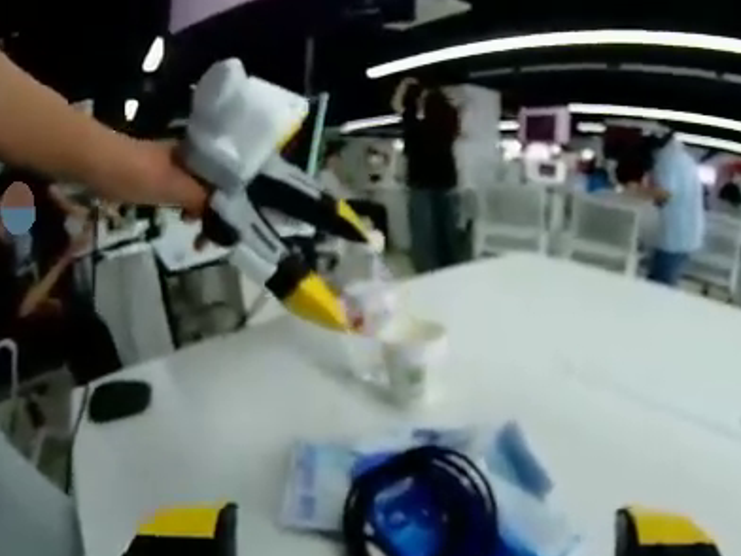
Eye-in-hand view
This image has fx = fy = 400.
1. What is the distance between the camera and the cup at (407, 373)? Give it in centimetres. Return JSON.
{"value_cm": 41.4}
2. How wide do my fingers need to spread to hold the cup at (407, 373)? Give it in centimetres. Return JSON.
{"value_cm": 6.1}
